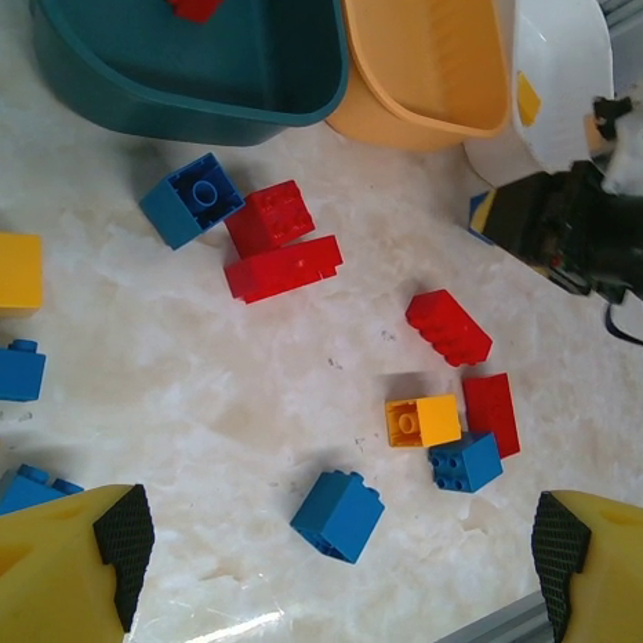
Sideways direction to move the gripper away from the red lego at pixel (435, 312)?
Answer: Left
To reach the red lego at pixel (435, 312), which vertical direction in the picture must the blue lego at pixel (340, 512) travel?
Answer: Up
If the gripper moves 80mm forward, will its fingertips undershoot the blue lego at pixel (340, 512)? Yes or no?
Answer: Yes
